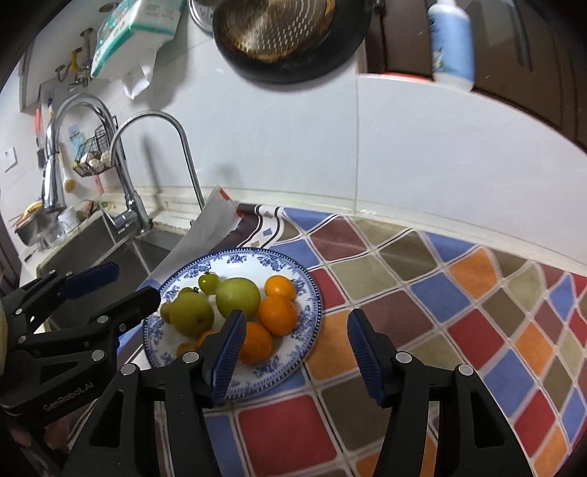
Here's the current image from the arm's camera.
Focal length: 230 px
Please tell me the depth of the point at column 185, row 408 as seen from the camera. A rough figure will do.
about 2 in
Distance of the oranges at pixel column 277, row 313 from the lens? A rough figure will do.
about 8 in
does the point at column 214, row 289 exceed 4 in in distance from the camera
Write 1 for yes and 0 for no.
1
